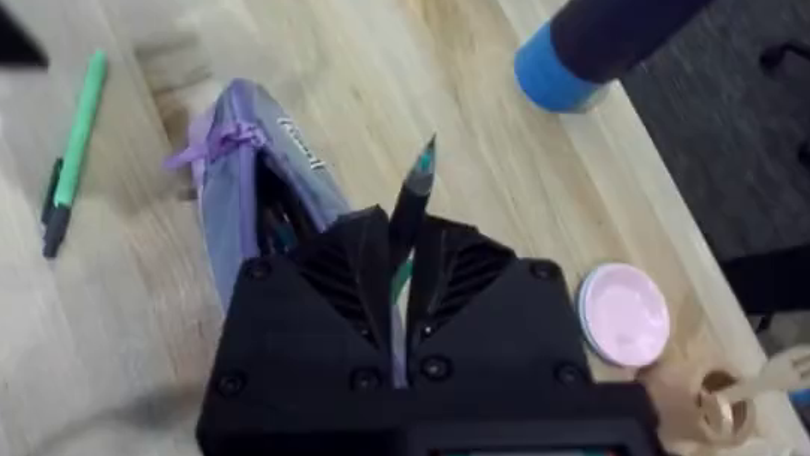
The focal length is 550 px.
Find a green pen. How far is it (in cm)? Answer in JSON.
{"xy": [65, 175], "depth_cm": 34.6}
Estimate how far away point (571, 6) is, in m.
0.427
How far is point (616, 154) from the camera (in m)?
0.501
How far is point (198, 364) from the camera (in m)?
0.346
